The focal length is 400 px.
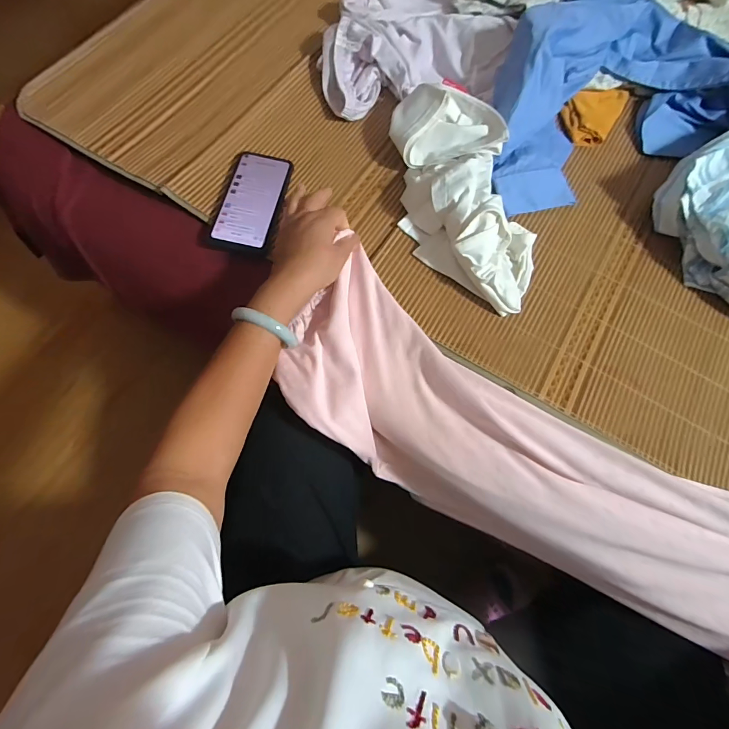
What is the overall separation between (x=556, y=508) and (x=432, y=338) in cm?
23.4

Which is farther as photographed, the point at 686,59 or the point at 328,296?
the point at 686,59

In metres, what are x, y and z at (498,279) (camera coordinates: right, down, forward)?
(0.175, -0.112, 0.511)

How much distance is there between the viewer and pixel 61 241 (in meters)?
0.58

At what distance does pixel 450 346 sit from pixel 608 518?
253mm

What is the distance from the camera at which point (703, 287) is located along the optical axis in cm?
53.7

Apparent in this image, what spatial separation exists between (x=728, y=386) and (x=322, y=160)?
61.5 centimetres

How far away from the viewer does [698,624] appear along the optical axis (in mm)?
418

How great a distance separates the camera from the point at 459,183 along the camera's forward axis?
1.581ft

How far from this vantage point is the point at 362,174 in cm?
57.1

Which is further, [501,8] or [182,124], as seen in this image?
[501,8]

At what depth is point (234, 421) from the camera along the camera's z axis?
0.39 metres

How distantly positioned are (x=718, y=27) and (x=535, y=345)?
75.3 cm

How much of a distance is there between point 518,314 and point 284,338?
0.30 meters

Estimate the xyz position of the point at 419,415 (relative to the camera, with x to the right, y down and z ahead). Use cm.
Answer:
(6.4, 5.9, 46.1)

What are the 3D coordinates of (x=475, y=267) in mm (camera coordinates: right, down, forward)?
(136, -120, 480)

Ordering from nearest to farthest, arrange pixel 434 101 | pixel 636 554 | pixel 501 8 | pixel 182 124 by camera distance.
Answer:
pixel 636 554 < pixel 434 101 < pixel 182 124 < pixel 501 8

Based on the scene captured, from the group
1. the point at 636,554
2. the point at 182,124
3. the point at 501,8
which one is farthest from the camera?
the point at 501,8

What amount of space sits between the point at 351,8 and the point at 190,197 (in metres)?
0.43

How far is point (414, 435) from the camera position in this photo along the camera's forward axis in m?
0.46

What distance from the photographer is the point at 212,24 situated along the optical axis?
0.66m

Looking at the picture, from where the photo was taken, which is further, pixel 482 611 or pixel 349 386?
pixel 482 611

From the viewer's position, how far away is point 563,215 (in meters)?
0.56
